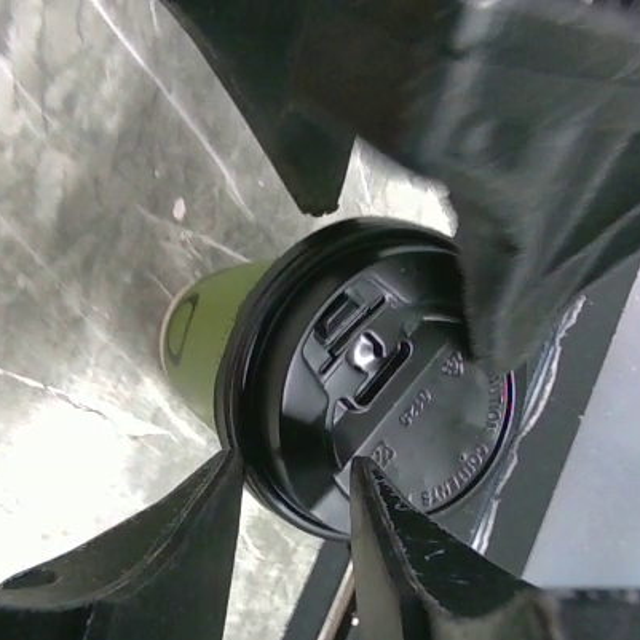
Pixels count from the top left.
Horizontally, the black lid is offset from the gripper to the right.
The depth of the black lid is 6.0 inches.
